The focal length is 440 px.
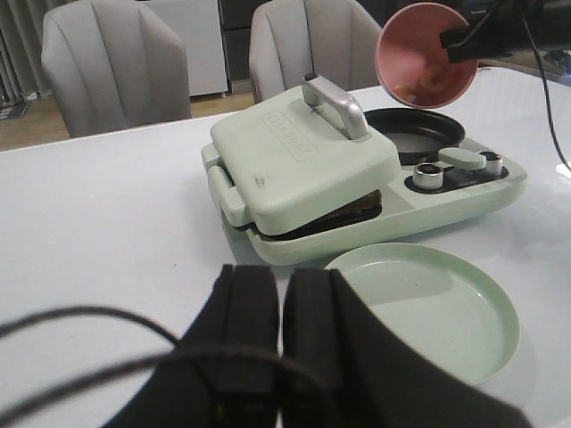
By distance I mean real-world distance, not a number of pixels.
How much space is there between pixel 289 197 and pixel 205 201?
238 mm

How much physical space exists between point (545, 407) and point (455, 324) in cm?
9.3

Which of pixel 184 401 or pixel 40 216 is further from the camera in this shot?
pixel 40 216

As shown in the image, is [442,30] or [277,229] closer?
[277,229]

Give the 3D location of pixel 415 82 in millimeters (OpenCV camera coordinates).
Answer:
(170, -147, 579)

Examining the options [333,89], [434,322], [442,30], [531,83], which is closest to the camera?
[434,322]

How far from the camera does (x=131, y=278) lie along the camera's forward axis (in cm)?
49.5

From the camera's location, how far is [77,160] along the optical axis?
774mm

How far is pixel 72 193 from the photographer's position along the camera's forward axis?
67.2 cm

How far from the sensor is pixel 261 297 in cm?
9.7

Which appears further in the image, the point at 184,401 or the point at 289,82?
the point at 289,82

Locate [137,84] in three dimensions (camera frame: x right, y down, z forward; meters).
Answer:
(-0.567, -0.421, 1.681)

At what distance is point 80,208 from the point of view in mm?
634

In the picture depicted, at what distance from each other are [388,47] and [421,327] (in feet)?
1.188

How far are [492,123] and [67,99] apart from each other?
1324 mm

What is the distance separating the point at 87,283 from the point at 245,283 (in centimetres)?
44.8

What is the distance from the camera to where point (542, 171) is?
2.143 feet

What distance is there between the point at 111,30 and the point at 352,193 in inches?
58.39

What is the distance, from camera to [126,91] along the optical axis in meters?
1.681

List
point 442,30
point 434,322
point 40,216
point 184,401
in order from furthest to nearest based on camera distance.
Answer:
point 40,216, point 442,30, point 434,322, point 184,401

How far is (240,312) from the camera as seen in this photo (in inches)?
3.59

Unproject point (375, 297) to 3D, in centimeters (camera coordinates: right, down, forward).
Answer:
(8.9, 10.4, 44.1)

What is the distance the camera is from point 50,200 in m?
0.660
